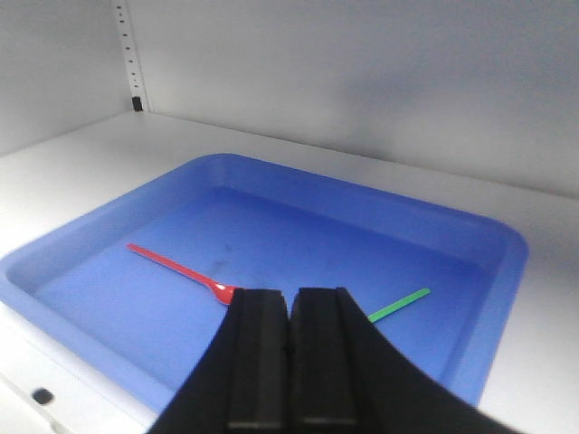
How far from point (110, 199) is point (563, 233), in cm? 43.3 cm
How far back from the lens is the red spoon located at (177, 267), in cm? 35.7 cm
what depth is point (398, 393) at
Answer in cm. 7.1 cm
